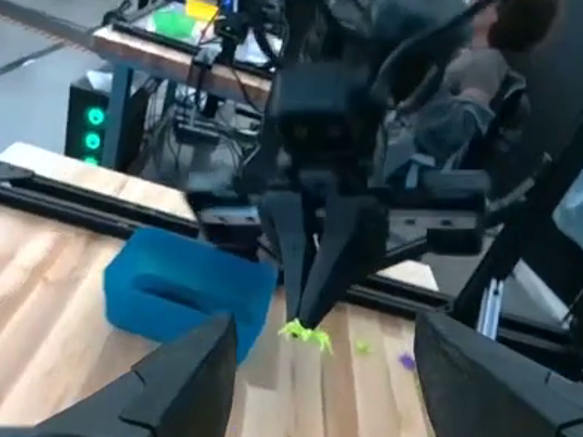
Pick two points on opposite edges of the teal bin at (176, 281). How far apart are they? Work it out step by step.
Actual size ≈ 18.6 cm
Edge pixels: (106, 269), (266, 318)
Apparent size = √((266 - 106)² + (318 - 269)²) = 167 px
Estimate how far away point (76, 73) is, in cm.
351.8
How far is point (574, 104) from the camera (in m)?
0.59
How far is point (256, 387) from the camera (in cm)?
54.6
